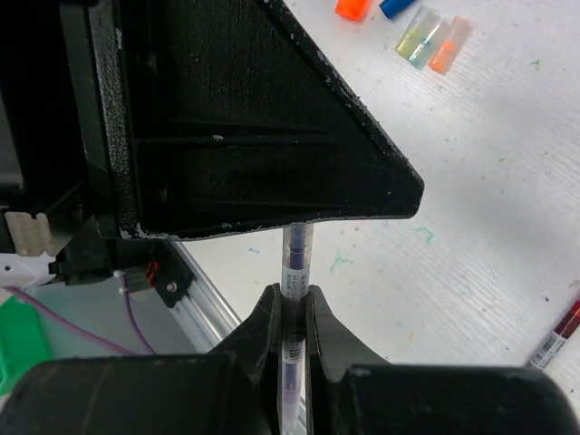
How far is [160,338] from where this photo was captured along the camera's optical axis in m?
0.526

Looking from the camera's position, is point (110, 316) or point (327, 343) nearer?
point (327, 343)

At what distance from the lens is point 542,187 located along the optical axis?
0.255 meters

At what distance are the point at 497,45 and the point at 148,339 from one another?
1.858ft

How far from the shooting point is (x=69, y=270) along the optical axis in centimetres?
38.5

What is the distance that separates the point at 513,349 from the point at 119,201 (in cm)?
30.1

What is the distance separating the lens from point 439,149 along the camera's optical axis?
294 mm

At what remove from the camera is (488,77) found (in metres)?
0.270

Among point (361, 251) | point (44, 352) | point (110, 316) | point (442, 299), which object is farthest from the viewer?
point (44, 352)

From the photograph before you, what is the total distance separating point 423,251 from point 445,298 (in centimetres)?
4.3

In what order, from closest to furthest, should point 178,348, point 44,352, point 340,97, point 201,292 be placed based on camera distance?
point 340,97 → point 201,292 → point 178,348 → point 44,352

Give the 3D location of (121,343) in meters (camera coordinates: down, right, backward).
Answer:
(0.199, -0.289, -0.583)

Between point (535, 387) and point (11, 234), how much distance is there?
3.08 inches

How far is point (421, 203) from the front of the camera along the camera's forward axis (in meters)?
0.305

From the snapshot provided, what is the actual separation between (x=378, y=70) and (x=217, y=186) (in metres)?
0.281

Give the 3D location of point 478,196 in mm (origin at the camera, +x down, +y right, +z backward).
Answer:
(-21, 143, -279)

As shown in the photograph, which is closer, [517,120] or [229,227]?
[229,227]

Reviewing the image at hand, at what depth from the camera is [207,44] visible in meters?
0.074

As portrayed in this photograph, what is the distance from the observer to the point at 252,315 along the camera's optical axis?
0.106 meters

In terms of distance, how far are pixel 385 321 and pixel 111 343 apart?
49.4 centimetres

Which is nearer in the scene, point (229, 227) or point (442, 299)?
point (229, 227)

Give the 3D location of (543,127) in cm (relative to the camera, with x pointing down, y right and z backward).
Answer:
(-6.9, 17.6, -25.2)

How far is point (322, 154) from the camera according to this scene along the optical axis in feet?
0.296
